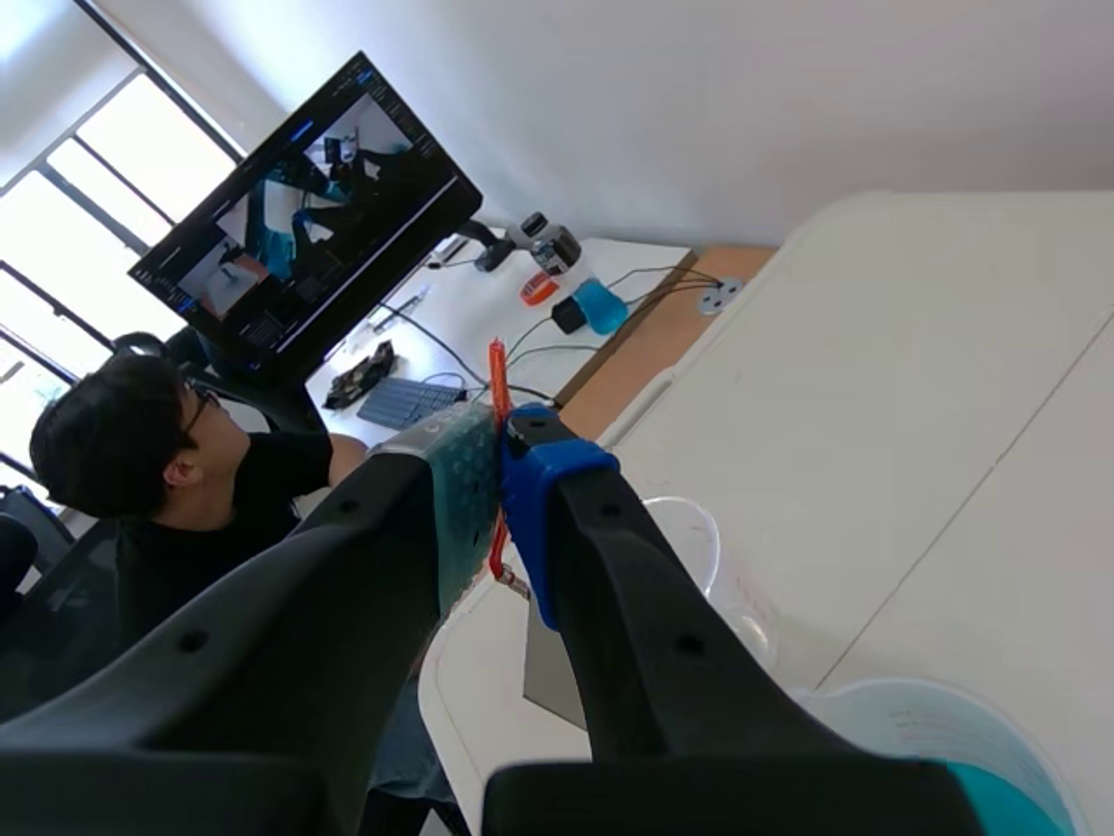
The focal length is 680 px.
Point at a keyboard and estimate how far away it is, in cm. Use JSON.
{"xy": [395, 401], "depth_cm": 148.8}
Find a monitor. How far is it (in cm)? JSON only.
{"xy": [345, 199], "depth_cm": 137.4}
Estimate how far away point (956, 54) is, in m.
0.576
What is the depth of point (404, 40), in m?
1.378
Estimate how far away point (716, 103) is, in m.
0.849
